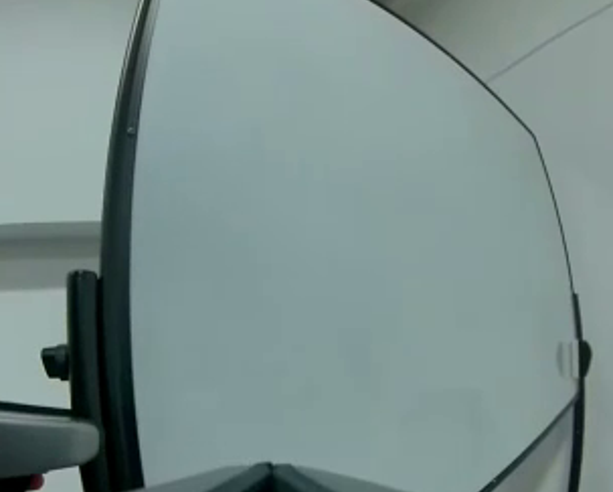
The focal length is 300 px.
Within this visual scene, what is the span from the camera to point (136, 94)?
22.9cm

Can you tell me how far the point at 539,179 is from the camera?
878mm

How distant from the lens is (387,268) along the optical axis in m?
0.319

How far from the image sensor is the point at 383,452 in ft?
0.814

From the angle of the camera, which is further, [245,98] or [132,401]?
[245,98]

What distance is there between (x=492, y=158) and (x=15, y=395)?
137.3cm

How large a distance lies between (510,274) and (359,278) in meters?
0.422

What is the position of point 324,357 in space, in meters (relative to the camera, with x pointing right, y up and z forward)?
(0.016, -0.093, 0.245)

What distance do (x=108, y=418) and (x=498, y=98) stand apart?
1.126 meters

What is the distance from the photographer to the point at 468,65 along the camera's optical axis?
1381 mm

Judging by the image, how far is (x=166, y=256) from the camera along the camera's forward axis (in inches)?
7.96

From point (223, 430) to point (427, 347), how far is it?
0.244 m

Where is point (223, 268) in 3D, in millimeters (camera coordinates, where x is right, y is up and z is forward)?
(-61, -16, 221)

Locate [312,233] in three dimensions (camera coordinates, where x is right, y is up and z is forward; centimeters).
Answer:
(0.6, 1.1, 27.7)

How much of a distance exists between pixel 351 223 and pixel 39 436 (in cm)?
29.5

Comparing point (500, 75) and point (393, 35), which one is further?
point (500, 75)

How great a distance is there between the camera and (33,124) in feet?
2.367

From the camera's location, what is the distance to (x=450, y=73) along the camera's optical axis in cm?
63.7

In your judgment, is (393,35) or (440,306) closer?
(440,306)

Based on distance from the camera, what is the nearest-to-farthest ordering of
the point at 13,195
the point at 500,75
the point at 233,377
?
the point at 233,377 → the point at 13,195 → the point at 500,75

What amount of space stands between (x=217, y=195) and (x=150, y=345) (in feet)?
0.412

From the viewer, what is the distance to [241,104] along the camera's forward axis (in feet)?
0.918

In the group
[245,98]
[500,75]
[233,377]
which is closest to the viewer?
[233,377]
